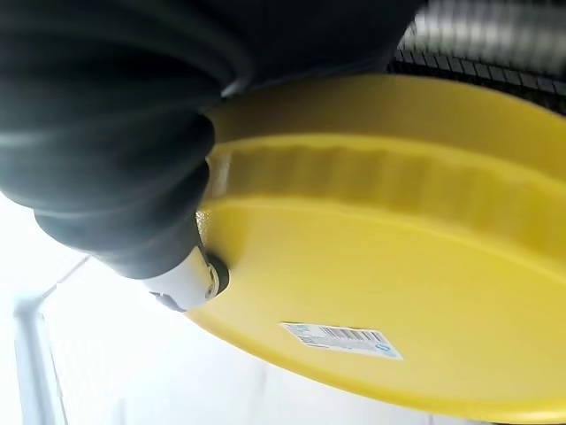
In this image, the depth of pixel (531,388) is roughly 13.3 centimeters.
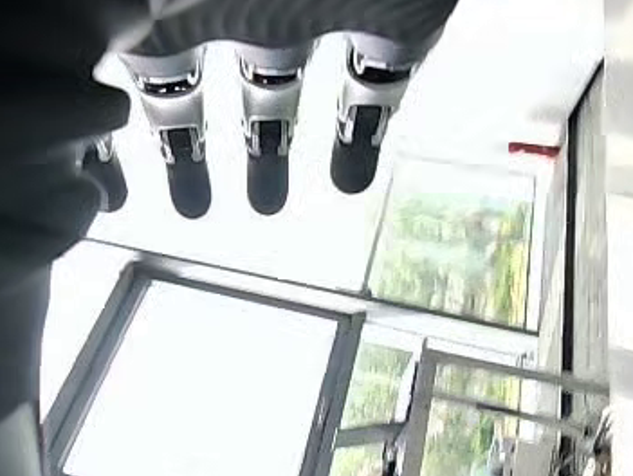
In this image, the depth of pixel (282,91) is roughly 14.4 centimeters.
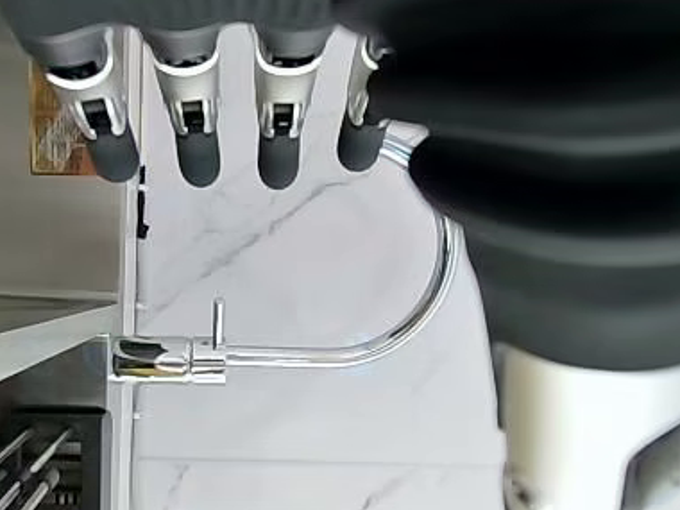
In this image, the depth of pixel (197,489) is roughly 57.7 centimeters.
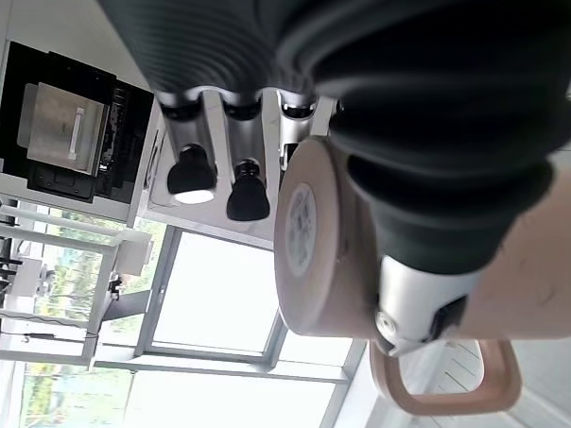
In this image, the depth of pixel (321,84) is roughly 6.3 centimeters.
